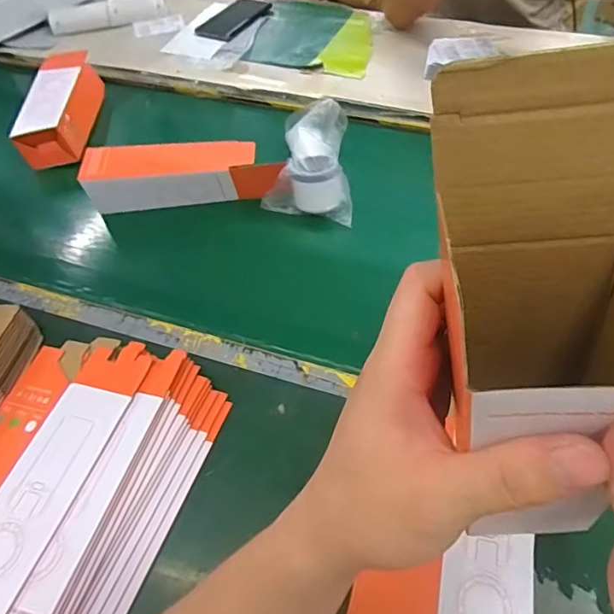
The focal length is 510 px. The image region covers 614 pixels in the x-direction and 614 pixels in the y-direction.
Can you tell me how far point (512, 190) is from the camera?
0.149 m

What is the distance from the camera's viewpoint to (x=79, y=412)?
1.499 ft

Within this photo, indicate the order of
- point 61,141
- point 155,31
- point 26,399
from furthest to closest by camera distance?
point 155,31
point 61,141
point 26,399

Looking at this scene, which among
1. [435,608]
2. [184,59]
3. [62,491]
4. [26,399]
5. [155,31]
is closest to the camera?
[435,608]

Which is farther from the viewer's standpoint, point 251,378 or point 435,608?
point 251,378

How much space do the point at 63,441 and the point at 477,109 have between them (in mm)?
423

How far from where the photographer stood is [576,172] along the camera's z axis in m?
0.139

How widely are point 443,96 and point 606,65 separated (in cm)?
3.9

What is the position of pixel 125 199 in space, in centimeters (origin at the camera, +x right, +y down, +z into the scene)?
(-22.1, -13.5, 65.4)

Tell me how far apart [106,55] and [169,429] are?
26.03 inches

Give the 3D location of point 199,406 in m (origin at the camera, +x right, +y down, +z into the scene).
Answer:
(-0.093, 0.086, 0.478)

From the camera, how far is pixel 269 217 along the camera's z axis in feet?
2.285

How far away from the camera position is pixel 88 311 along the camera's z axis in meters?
0.571

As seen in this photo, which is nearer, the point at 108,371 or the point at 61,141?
the point at 108,371

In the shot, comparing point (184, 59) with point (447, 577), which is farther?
point (184, 59)

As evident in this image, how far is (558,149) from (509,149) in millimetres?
13

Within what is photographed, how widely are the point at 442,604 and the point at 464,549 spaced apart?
37 millimetres

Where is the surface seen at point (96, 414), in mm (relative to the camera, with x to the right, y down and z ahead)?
(-171, 86, 454)

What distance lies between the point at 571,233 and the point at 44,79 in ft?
2.731

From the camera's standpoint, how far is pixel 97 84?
0.806 metres

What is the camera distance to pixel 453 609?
353 mm

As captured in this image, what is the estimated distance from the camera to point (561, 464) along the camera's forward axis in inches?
6.16

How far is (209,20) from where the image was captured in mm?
928
